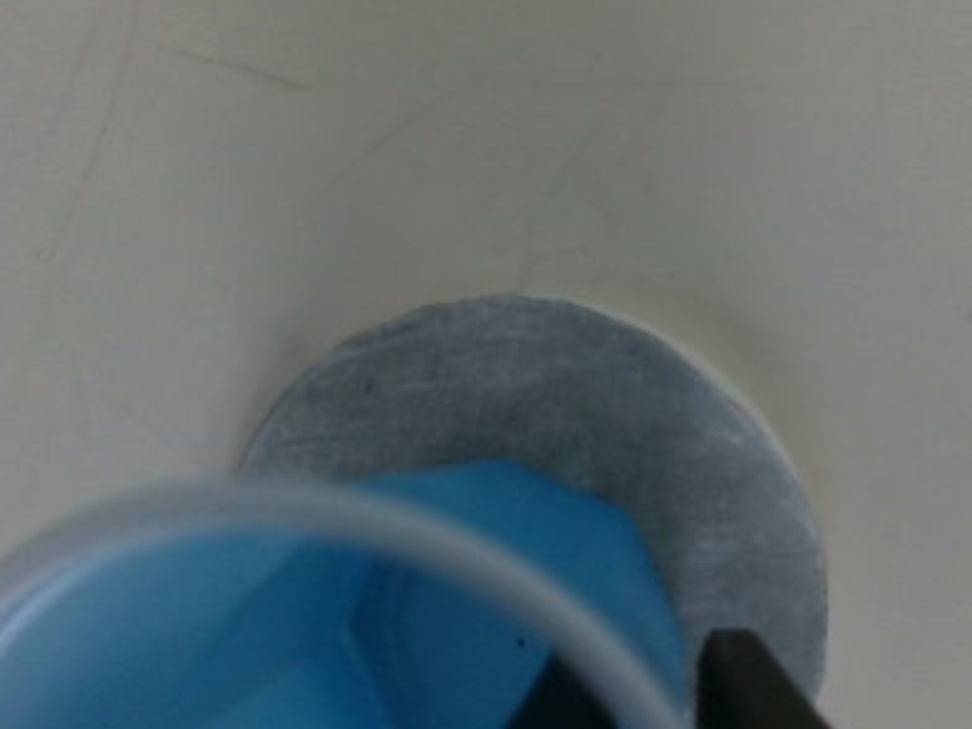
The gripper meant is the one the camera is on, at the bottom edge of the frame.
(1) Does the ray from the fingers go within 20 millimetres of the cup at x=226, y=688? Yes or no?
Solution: No.
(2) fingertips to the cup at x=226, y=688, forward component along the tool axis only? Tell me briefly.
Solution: 30 millimetres from the fingertips.
